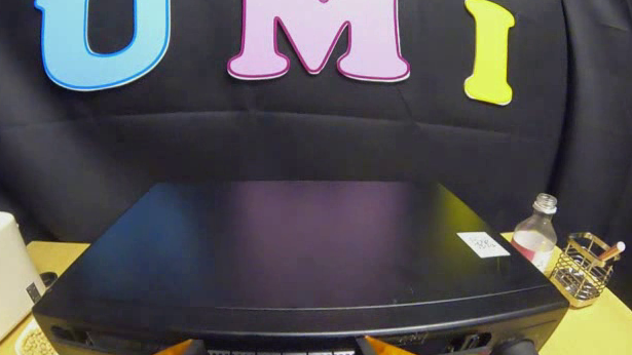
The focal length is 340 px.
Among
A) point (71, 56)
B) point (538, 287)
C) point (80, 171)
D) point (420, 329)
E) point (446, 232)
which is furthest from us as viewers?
point (80, 171)

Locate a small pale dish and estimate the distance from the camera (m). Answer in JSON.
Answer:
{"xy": [38, 344], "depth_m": 0.252}

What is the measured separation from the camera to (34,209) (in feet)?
1.852

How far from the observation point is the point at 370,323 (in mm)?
149

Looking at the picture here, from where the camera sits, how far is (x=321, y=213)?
272mm

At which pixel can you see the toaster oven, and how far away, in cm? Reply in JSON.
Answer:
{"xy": [296, 262], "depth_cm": 20.1}

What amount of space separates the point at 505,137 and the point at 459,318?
0.759 meters

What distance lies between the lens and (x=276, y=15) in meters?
0.571

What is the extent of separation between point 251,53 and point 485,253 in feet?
1.801

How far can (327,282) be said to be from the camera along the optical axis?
0.182 metres

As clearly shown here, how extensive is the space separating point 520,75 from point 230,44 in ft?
2.278

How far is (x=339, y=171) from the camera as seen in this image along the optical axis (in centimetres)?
69.7

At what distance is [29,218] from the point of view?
566mm

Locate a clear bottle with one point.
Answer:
[536,232]

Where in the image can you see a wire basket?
(583,267)

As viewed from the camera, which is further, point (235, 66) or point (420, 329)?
point (235, 66)

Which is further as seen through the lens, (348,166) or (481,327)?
(348,166)

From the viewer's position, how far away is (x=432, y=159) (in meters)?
0.732

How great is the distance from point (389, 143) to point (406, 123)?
0.061 meters

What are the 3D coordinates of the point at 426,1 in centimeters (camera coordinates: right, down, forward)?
(25.2, -44.4, 61.0)

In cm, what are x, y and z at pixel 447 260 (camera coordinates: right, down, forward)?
(9.0, 6.0, 20.8)
